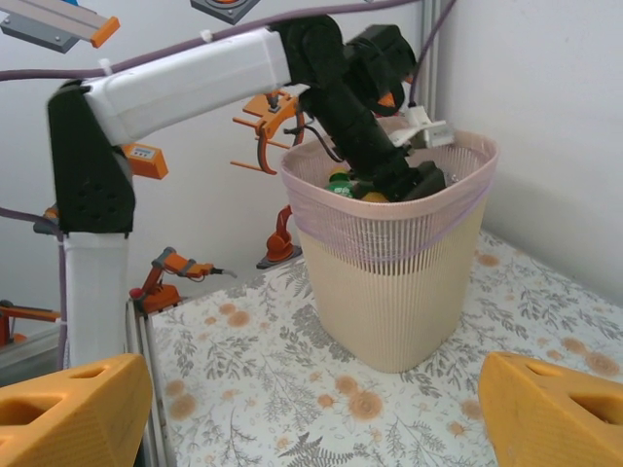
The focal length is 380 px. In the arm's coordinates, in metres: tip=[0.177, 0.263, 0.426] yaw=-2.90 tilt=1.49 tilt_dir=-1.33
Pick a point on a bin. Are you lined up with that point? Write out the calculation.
Bin: pixel (400, 272)
Where the gripper would land if lowered straight down: below the picture
Error right in the picture ≈ 0.083 m
Error up in the picture ≈ 0.298 m
Picture right, in the arm's axes = (cos(yaw), sin(yaw)) = (cos(-2.90), sin(-2.90)) = (-0.971, -0.239)
Picture up, in the arm's axes = (-sin(yaw), cos(yaw)) = (0.239, -0.971)
Move = error right * picture right + error up * picture up = 0.083 * (-0.971, -0.239) + 0.298 * (0.239, -0.971) = (-0.009, -0.309) m
Goal = tip + move = (0.177, 0.263) + (-0.009, -0.309) = (0.168, -0.046) m
Distance to move = sqrt((-0.009)^2 + (-0.309)^2) = 0.309 m
Lined up (within 0.02 m)? 0.309 >= 0.02, so no
